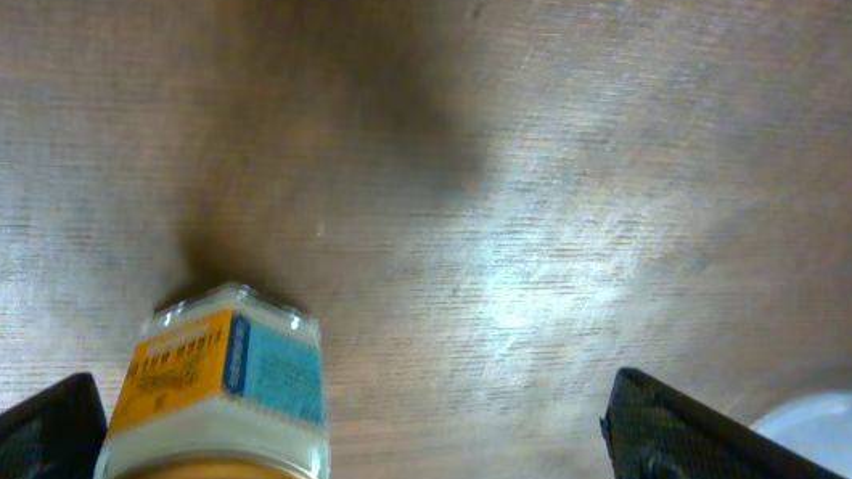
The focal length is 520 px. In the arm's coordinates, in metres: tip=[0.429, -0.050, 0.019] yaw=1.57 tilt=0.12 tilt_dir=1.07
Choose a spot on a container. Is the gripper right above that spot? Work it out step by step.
Container: at (217, 429)
Where the gripper would land: (344, 299)
Offset right in the image: about -0.023 m
Offset up in the image: about 0.002 m
Image right, in the arm's axes = (cos(yaw), sin(yaw)) = (cos(1.57), sin(1.57)) = (0.001, 1.000)
Image up, in the arm's axes = (-sin(yaw), cos(yaw)) = (-1.000, 0.001)
Move = offset right * image right + offset up * image up = -0.023 * (0.001, 1.000) + 0.002 * (-1.000, 0.001) = (-0.002, -0.023) m
Target = tip + move = (0.429, -0.050) + (-0.002, -0.023) = (0.427, -0.073) m
Distance to move = sqrt((-0.002)^2 + (-0.023)^2) = 0.023 m
Lined up (within 0.02 m)? 0.023 >= 0.02, so no
